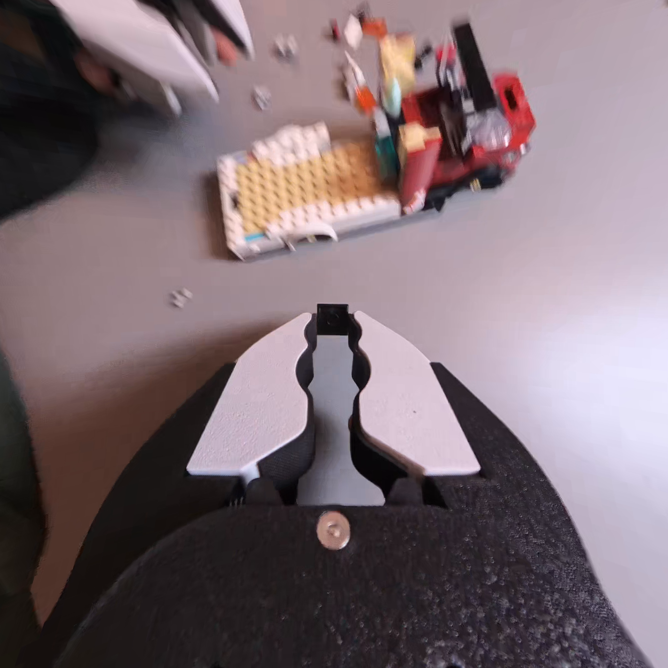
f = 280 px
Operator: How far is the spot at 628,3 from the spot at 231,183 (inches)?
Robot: That's roughly 11.2 inches.
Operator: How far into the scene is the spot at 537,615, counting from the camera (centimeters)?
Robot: It's about 4.0 centimeters away.
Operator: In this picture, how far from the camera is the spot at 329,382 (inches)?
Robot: It's 6.8 inches away.
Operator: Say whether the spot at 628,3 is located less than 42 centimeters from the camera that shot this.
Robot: yes
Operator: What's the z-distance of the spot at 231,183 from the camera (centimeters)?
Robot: About 17.9 centimeters from the camera.
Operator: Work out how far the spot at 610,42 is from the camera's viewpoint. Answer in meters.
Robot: The spot at 610,42 sits about 0.180 meters away.
